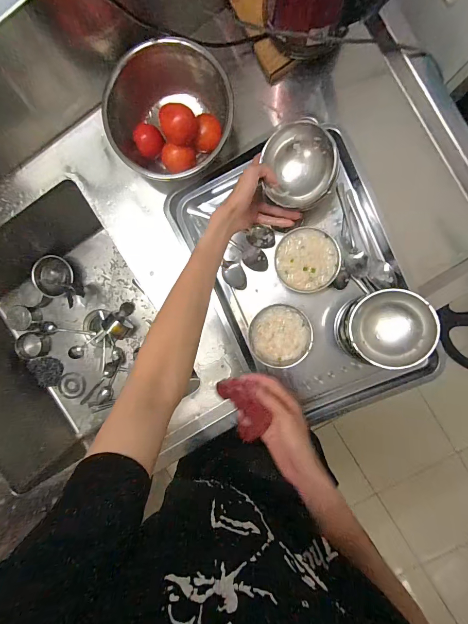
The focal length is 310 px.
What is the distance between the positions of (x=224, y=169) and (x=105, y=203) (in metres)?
0.25

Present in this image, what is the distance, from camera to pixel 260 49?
1.835ft

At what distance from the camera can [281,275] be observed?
0.54m

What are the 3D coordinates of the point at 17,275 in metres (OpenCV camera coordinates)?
(-0.688, -0.115, 0.973)

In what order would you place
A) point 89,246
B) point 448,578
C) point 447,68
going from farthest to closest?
point 448,578 → point 89,246 → point 447,68

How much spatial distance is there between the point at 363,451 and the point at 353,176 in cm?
179.6

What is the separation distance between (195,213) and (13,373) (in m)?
0.88

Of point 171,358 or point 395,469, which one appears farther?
point 395,469

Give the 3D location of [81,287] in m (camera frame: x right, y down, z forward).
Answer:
(-0.444, -0.070, 0.891)

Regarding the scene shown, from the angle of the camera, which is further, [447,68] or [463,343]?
[463,343]

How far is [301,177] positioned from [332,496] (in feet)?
1.48

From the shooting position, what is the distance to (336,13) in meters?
0.49

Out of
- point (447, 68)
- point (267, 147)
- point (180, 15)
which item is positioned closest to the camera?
point (267, 147)

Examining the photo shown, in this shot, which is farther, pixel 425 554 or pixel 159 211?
pixel 425 554

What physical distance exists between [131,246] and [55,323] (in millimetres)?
488

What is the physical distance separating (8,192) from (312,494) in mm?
848

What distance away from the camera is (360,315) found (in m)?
0.48

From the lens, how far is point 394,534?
1496mm

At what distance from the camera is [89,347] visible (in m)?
0.95

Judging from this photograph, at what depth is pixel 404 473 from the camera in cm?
174.8

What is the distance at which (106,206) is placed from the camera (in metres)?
0.62

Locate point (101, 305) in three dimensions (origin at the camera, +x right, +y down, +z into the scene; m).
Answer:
(-0.402, -0.019, 0.932)

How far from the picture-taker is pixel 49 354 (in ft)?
3.11
